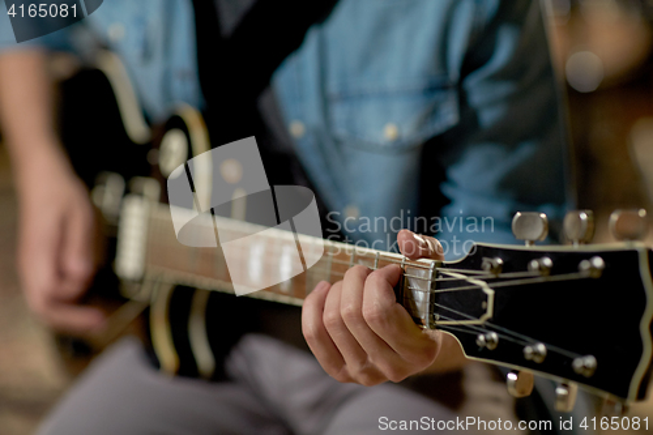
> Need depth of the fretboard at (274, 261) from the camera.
35 centimeters
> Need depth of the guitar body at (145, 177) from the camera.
51 centimeters
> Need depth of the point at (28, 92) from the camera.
62 centimeters
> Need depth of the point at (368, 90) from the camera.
45 centimeters
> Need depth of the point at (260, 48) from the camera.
49 centimeters
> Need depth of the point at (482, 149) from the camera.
43 centimeters
